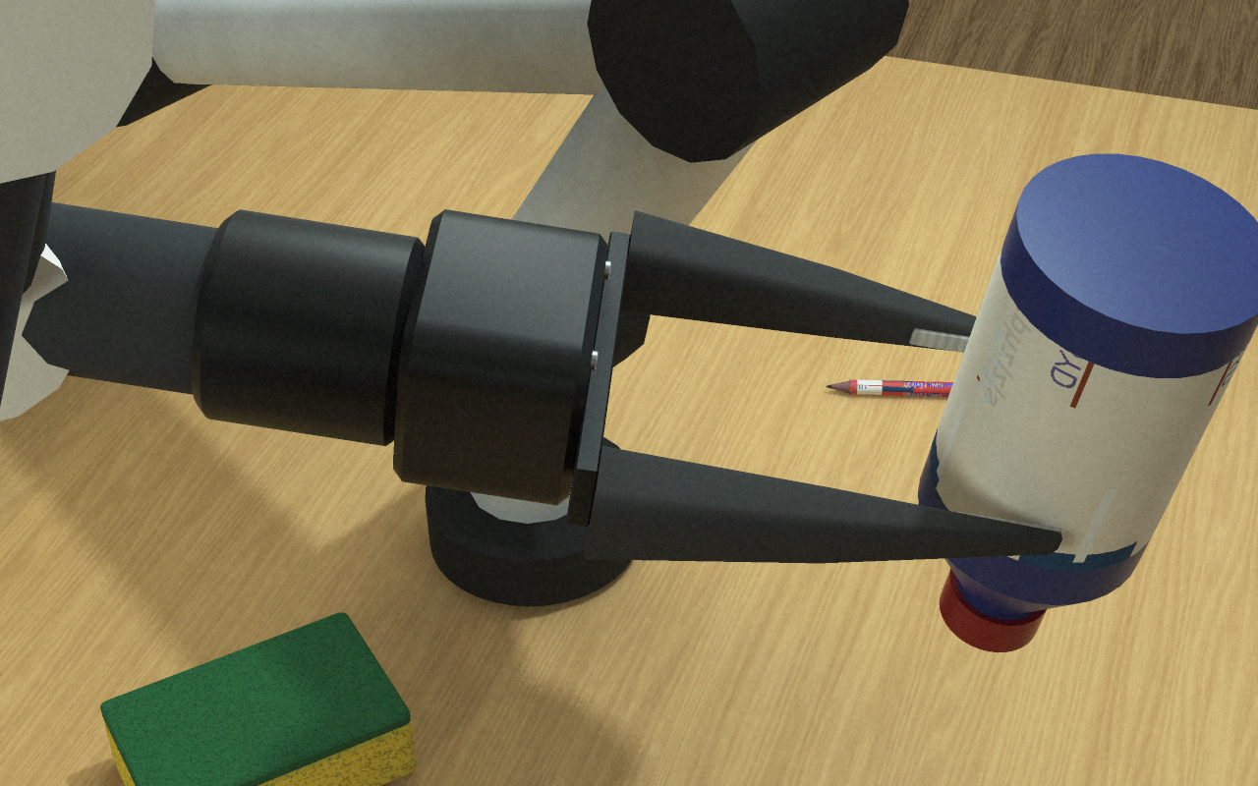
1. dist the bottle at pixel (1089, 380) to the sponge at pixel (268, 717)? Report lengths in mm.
~421 mm
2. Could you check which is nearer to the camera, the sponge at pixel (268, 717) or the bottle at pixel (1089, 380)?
the bottle
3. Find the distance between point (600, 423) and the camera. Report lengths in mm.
~500 mm
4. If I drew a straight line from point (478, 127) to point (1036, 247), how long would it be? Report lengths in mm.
~784 mm
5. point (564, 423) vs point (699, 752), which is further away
point (699, 752)
